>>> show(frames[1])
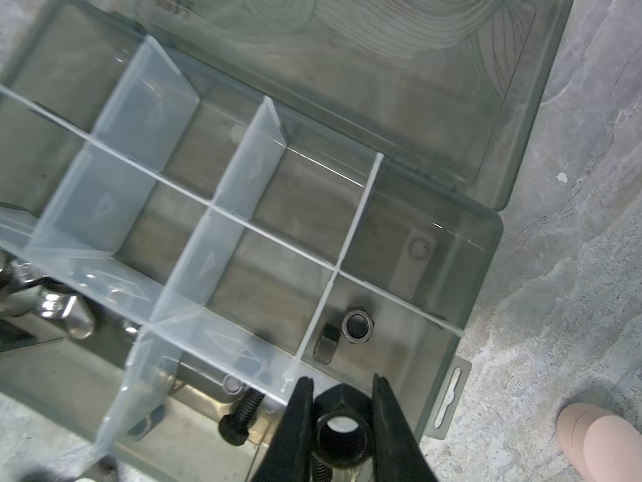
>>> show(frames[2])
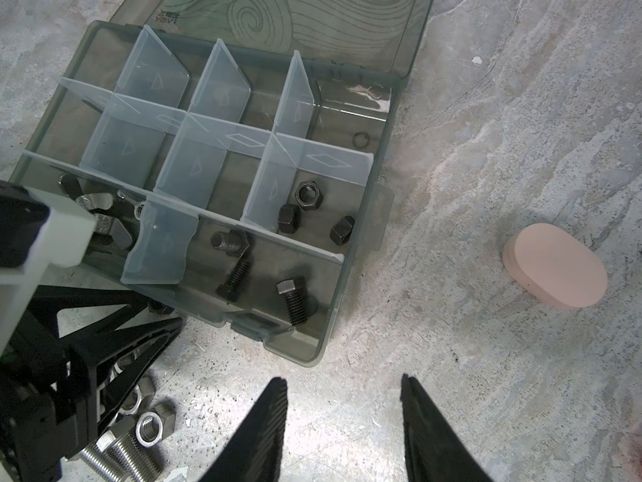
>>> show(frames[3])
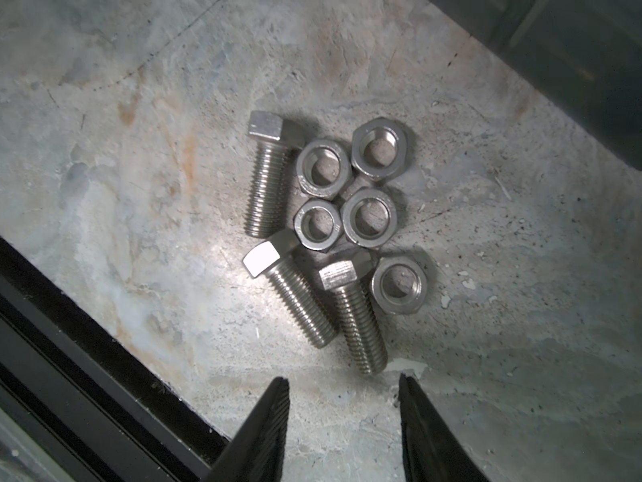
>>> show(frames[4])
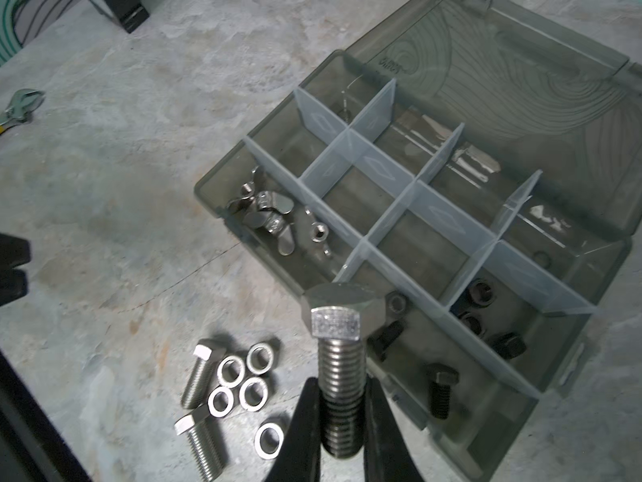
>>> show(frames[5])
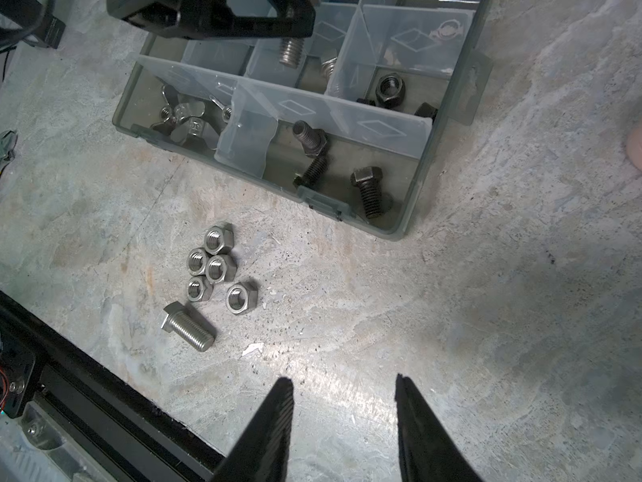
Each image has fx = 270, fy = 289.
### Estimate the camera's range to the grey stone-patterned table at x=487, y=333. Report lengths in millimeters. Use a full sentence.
From the lens, the grey stone-patterned table at x=487, y=333 is about 172mm away.

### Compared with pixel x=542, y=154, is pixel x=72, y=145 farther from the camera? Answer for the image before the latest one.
yes

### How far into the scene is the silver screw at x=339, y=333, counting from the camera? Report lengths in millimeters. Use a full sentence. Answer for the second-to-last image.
The silver screw at x=339, y=333 lies at roughly 77mm from the camera.

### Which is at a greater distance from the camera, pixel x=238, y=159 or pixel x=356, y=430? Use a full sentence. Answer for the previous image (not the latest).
When pixel x=238, y=159 and pixel x=356, y=430 are compared by camera distance, the farther is pixel x=238, y=159.

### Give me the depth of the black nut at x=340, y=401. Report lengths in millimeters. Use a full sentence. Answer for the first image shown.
The distance between the camera and the black nut at x=340, y=401 comes out to 79mm.

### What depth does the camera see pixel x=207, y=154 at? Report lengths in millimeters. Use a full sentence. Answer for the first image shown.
As far as I can tell, pixel x=207, y=154 is 206mm from the camera.

